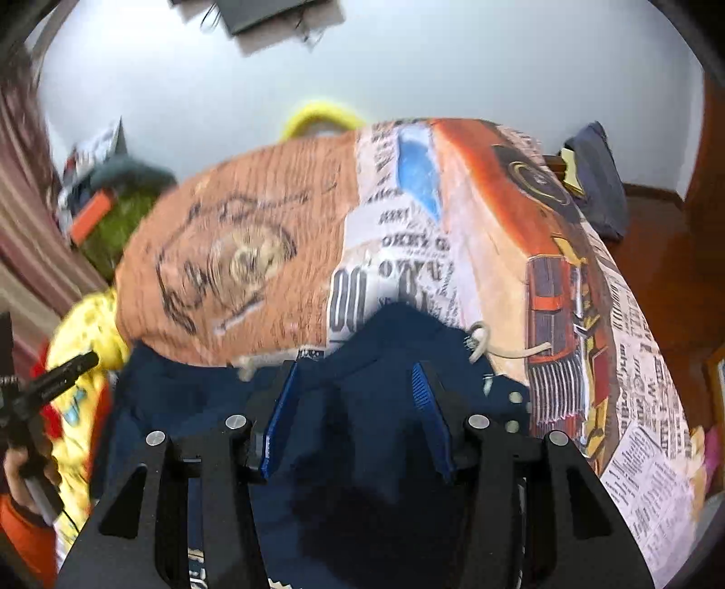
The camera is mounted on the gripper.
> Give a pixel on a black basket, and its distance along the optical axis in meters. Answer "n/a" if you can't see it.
n/a
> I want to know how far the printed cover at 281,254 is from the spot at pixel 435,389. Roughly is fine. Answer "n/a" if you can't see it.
0.31 meters
